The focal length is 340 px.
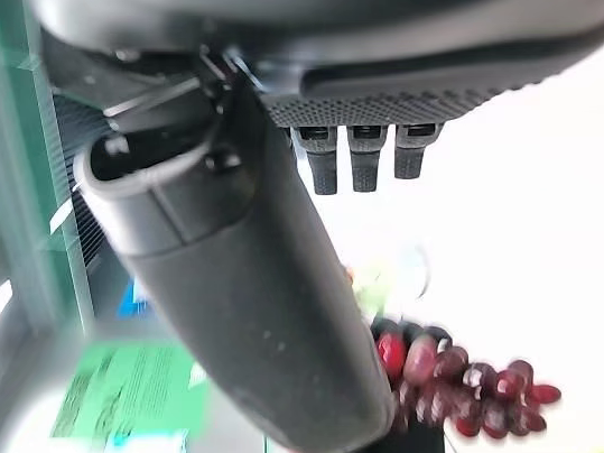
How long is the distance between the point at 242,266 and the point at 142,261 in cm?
1.7

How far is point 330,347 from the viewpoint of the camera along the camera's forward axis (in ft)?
0.267

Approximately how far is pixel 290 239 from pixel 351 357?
0.129 ft

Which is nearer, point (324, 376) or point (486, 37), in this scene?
point (486, 37)

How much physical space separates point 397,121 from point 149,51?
0.061 metres

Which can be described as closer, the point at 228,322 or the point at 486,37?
the point at 486,37

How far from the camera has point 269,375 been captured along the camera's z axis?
0.081 metres

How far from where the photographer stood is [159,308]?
71 mm

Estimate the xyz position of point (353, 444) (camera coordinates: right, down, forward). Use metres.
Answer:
(0.016, 0.066, 0.102)

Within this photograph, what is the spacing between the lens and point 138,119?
0.190ft

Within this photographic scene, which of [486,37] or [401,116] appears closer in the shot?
[486,37]

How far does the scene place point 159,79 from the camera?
5.5cm

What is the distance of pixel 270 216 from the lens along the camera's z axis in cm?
6.4

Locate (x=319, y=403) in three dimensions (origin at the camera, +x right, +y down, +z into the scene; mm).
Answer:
(5, 46, 88)

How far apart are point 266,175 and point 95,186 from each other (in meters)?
0.027

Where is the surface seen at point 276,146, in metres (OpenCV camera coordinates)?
(-0.005, -0.016, 0.066)

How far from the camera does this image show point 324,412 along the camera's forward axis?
90 mm

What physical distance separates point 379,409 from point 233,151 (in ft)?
0.289

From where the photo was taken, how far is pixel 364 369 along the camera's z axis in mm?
92

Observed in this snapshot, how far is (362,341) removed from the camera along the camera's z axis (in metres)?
0.091
